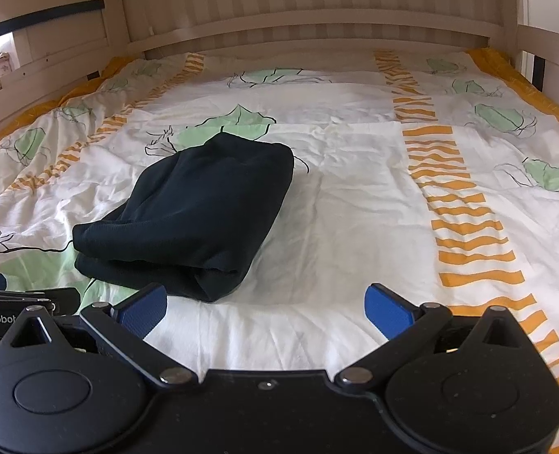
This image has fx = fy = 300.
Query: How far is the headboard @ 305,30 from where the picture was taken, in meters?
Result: ~1.131 m
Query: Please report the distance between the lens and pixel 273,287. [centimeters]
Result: ~27.3 cm
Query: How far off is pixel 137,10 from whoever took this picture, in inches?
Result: ~45.5 in
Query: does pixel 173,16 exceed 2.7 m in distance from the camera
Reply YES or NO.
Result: NO
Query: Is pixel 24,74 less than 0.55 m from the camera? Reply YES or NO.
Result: NO
